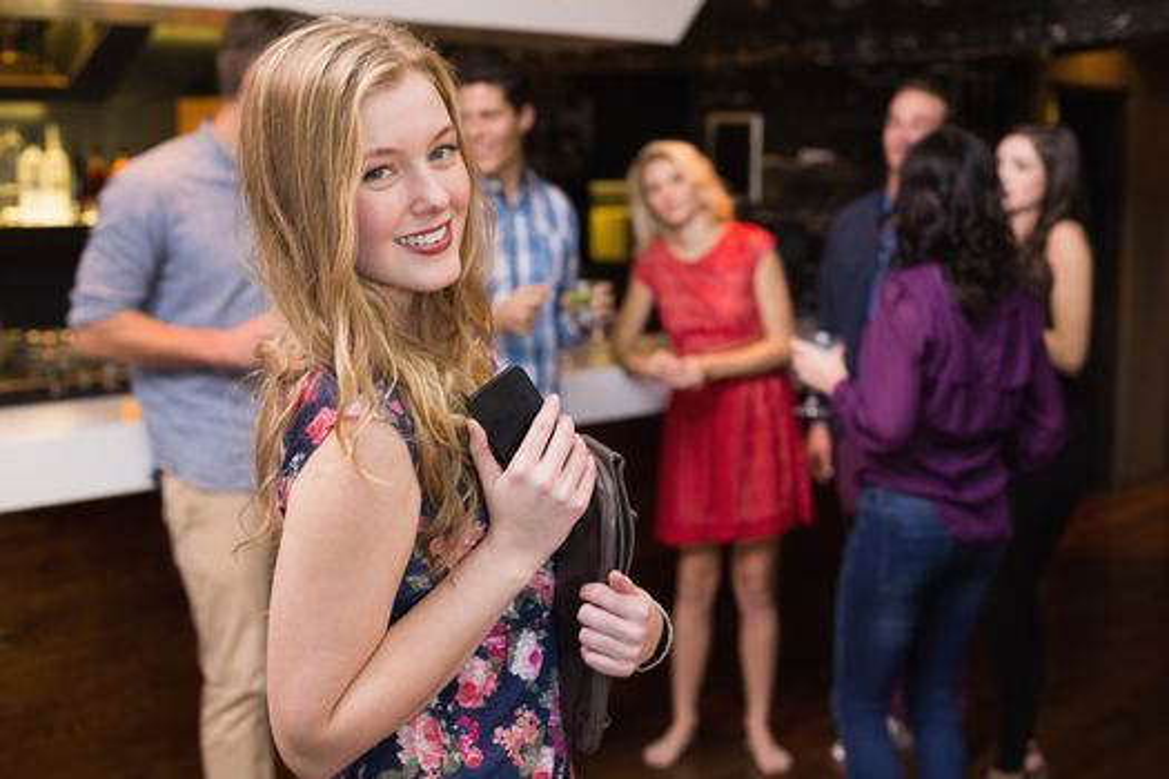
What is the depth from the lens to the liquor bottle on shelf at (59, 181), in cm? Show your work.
Edge pixels: (56, 124), (55, 225)
Actual span parallel to the image plane ≈ 39.1 cm
Span in pixels = √((56 − 55)² + (225 − 124)²) = 101 px
Focal length ≈ 1440 px
Distance = focal length × actual span / span in pixels = 1440 × 39.1 / 101 = 557.5 cm
